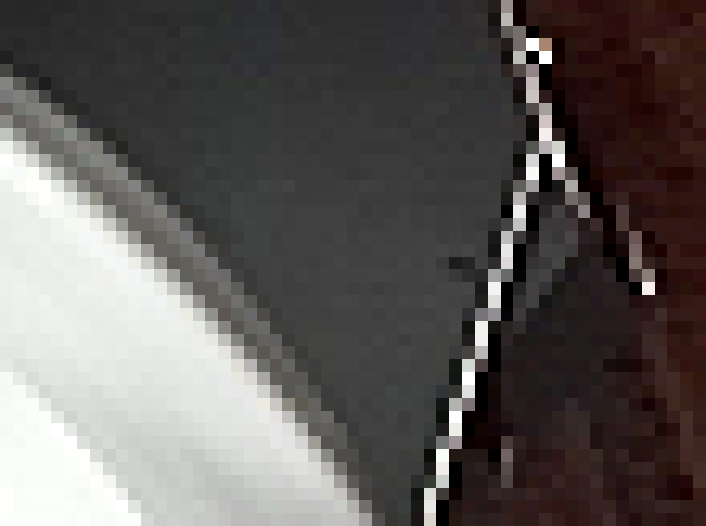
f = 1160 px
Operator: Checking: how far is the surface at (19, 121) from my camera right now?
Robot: Around 11.1 cm
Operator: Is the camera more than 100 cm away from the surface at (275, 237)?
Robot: Nope
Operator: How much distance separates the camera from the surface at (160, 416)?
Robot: Around 11.7 cm
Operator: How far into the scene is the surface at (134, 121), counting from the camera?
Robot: Around 48.4 cm
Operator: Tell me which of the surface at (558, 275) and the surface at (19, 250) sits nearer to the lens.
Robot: The surface at (19, 250)
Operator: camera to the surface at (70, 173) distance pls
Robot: Around 11.0 cm
